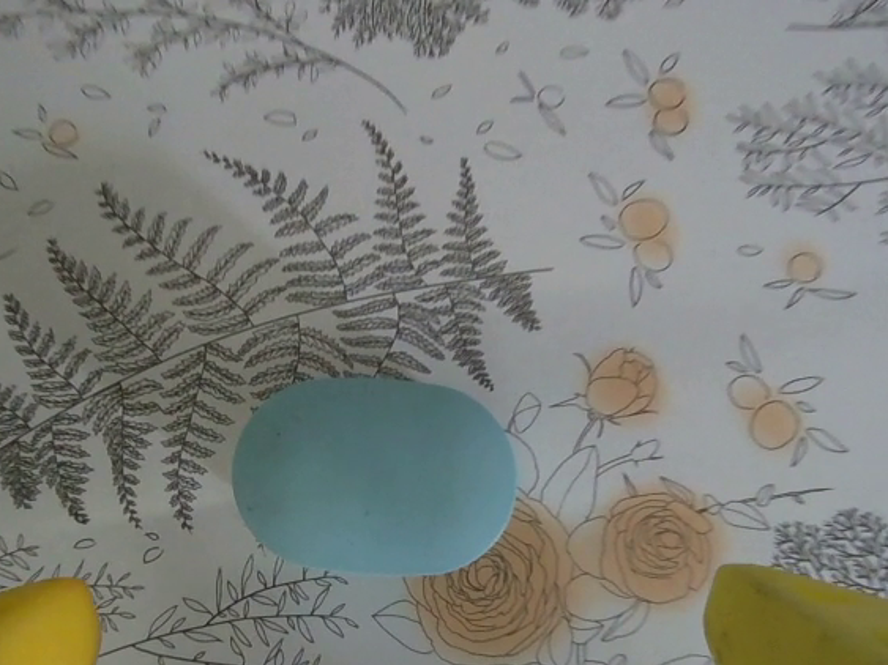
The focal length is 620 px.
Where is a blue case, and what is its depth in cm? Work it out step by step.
Pixel: (371, 478)
Endpoints: (232, 476), (516, 476)
Span in pixels = 516 - 232 = 284 px
Actual span ≈ 5.9 cm
Depth = focal length × actual span / span in pixels = 620 × 5.9 / 284 = 12.9 cm
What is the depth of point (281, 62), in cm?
16.8
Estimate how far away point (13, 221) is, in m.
0.161
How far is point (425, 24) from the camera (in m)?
0.170
